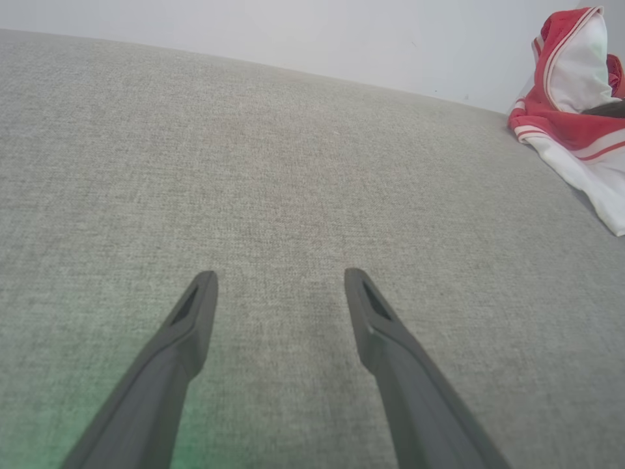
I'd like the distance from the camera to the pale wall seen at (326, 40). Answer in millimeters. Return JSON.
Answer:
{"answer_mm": 492}
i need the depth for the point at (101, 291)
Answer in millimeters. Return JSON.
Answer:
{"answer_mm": 104}
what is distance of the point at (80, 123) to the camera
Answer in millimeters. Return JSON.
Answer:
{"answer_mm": 157}
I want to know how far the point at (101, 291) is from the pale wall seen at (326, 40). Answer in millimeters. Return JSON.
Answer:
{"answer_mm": 513}
